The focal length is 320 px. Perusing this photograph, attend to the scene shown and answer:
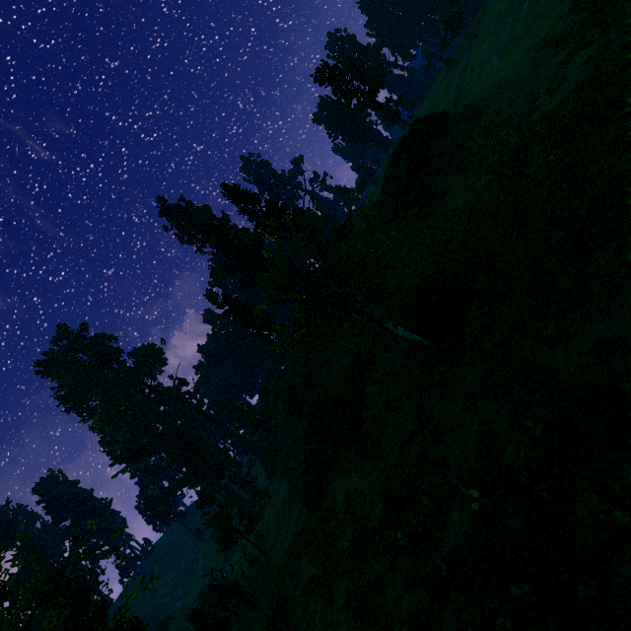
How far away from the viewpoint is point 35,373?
7812 cm

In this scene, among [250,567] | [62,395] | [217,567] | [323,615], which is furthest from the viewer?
[62,395]

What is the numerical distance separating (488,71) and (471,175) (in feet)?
107

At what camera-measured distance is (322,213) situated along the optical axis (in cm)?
1530

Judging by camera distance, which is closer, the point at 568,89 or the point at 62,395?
the point at 568,89

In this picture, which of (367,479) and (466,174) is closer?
(367,479)

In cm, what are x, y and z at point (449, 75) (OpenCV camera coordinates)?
(2654, -4770, 6269)

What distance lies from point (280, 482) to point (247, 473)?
1076cm

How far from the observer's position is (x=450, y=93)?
55281 millimetres

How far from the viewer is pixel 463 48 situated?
59812mm

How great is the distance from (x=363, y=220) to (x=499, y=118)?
58.1 feet

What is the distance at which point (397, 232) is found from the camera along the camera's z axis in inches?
1139

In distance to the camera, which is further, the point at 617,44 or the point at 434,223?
the point at 434,223

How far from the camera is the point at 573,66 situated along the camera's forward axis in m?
18.5

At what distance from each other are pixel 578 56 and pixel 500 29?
113 feet

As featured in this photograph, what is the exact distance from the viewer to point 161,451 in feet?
229

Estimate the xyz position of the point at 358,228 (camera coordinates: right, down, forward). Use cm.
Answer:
(445, -906, 3275)

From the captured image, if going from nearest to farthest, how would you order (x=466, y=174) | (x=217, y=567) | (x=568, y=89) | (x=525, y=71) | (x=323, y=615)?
1. (x=323, y=615)
2. (x=568, y=89)
3. (x=466, y=174)
4. (x=525, y=71)
5. (x=217, y=567)

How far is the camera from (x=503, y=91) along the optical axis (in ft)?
88.5

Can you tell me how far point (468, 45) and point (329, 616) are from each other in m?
80.5

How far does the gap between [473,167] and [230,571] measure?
7862cm

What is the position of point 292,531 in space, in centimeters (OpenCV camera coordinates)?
(-248, 2315, 3375)

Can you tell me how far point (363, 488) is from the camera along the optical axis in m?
18.5
